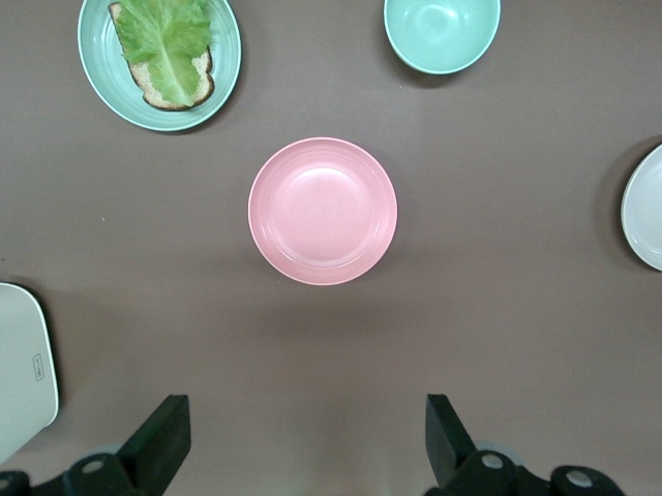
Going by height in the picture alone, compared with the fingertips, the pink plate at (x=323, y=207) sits higher.
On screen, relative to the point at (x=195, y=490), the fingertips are higher.
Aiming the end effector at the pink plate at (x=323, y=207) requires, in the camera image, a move up.
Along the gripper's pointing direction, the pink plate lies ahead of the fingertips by 400 mm.
